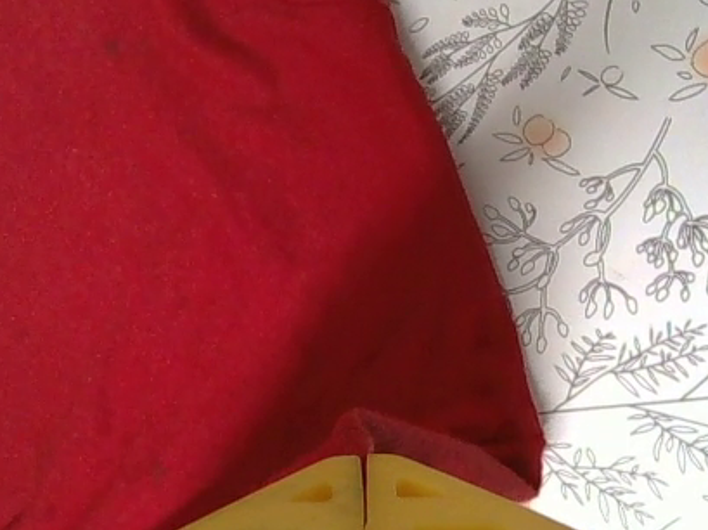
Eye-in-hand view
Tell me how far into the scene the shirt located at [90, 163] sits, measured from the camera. 0.318 m
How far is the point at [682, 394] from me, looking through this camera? 0.214 m
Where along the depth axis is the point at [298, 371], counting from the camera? 0.273 m
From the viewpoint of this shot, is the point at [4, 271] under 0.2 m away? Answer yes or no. no
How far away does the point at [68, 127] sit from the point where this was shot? 0.324 m
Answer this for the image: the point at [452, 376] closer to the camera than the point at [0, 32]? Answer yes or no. yes
